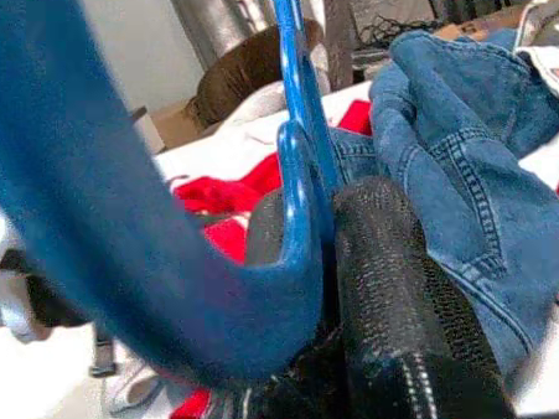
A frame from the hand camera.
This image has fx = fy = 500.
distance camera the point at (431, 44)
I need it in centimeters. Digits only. 38.7
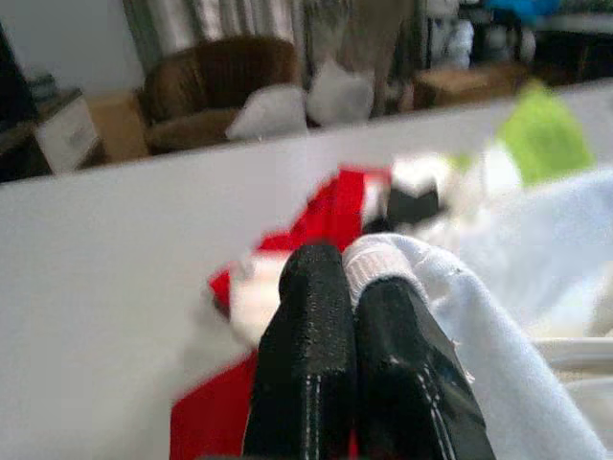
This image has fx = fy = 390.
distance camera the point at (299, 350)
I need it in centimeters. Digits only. 5.9
